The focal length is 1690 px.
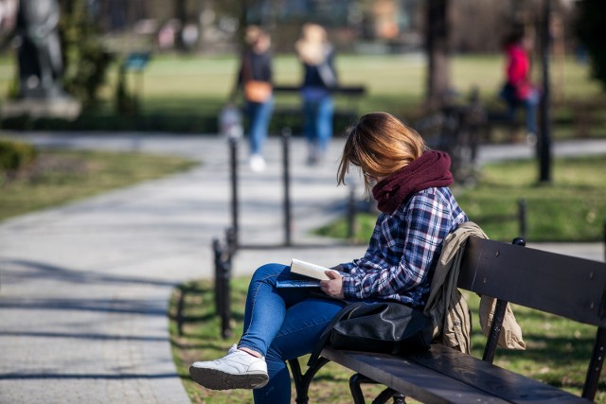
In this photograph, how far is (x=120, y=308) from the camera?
1183 cm

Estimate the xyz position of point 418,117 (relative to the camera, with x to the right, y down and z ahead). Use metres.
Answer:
(2.23, -1.63, 32.85)

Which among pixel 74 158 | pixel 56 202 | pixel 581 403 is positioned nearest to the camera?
pixel 581 403

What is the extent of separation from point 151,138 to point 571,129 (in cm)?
822

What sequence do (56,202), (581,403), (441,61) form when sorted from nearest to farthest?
(581,403) < (56,202) < (441,61)

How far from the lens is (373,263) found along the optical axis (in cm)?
725

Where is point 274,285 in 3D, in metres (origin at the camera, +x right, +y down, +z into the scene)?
(-0.13, 0.36, 7.33)

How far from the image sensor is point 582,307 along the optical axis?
597 centimetres

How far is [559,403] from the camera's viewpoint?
18.7 feet

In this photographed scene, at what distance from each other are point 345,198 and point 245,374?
13052 mm

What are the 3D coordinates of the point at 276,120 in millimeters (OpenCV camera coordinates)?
(-537, -1620, 33704)

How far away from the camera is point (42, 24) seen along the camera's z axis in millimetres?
36572

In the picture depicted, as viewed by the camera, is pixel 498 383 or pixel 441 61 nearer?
pixel 498 383

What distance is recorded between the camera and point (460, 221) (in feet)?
23.5

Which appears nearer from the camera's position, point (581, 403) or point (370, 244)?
point (581, 403)

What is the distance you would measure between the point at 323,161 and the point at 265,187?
167 inches

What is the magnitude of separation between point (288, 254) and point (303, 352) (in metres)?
7.55

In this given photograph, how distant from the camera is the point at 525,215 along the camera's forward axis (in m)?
14.3

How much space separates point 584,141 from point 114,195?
11.6 metres

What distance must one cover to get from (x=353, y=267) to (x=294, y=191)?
13351mm

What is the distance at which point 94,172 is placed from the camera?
81.5ft

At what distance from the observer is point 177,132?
34.8 m

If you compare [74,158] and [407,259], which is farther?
[74,158]
